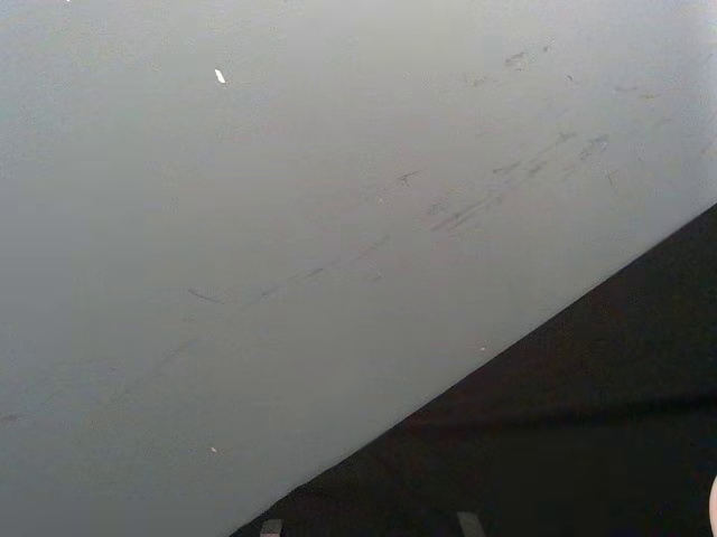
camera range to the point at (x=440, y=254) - 17 in
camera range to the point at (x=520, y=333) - 19 in
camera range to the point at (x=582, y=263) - 19 in
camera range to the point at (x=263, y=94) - 14 in
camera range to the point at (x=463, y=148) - 16 in
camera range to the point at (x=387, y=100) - 15 in
